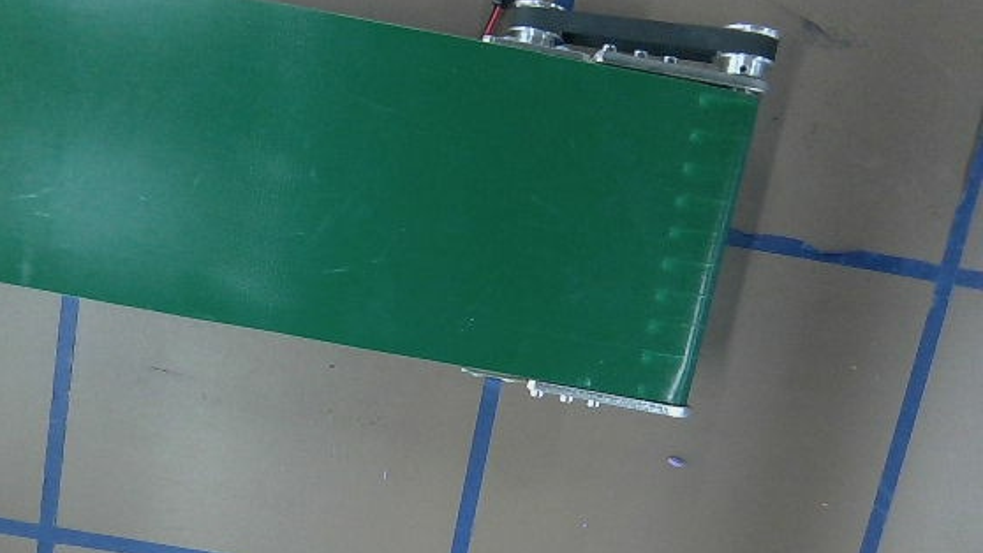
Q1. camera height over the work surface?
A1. about 17.9 inches

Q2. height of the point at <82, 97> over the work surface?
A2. about 2.7 inches

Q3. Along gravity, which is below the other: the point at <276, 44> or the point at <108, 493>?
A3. the point at <108, 493>

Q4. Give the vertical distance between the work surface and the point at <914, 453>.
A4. about 0.0 inches

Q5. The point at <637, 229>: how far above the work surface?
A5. about 2.7 inches

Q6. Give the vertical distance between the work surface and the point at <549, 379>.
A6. about 2.9 inches

